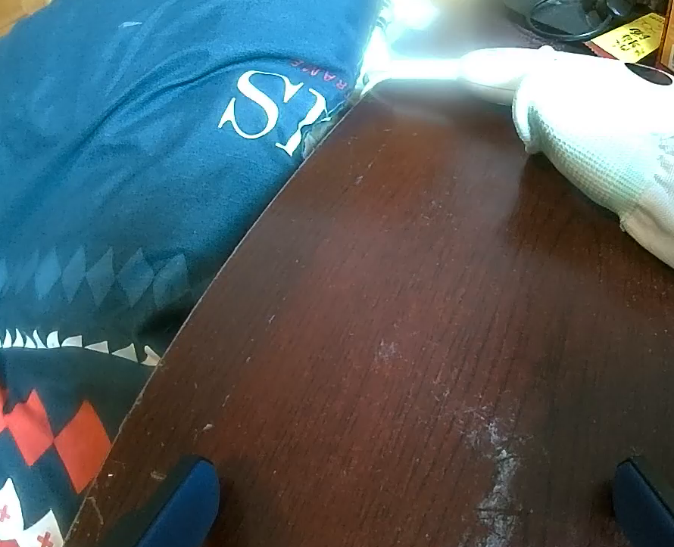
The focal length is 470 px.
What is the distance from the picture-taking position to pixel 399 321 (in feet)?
0.571

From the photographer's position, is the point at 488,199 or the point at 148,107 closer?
the point at 488,199

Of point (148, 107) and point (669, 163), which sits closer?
point (669, 163)

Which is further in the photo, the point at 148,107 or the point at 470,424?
the point at 148,107

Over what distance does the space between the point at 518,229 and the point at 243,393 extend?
13.5 centimetres

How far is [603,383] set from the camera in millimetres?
141

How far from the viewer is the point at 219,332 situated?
0.184 m

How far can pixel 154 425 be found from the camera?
161 mm

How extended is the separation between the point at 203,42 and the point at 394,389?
26.6 centimetres

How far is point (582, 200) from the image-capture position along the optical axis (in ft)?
0.666

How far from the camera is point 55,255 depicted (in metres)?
0.242

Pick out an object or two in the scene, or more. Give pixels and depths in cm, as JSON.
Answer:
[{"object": "dark wooden table", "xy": [422, 368], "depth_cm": 16.0}, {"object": "large dark-blue cloth", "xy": [102, 127], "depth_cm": 28.0}]

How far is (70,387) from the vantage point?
201 mm

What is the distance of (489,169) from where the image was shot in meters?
0.226

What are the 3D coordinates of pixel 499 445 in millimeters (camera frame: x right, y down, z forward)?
(51, 55, 135)

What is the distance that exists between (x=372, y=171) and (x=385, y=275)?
7.2cm

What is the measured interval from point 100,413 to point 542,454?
190 mm

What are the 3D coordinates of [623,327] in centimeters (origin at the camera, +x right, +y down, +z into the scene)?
(11.0, 1.9, 15.4)
